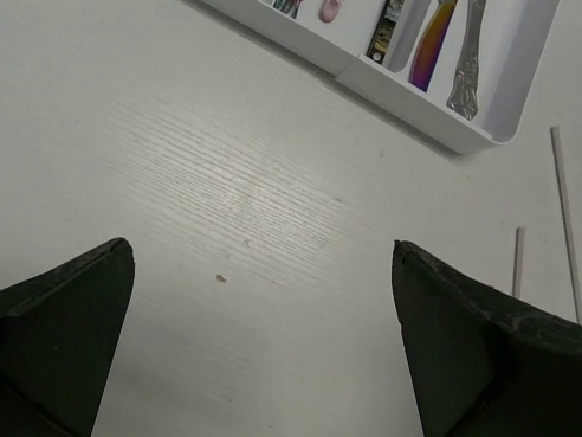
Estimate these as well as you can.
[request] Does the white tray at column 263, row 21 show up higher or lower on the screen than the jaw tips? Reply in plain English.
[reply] The white tray at column 263, row 21 is higher in the image.
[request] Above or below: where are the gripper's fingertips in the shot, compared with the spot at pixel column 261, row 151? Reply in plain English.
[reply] The gripper's fingertips appear below the spot at pixel column 261, row 151 in the shot.
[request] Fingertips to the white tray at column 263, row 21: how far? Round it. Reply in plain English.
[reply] 9 inches from the fingertips.
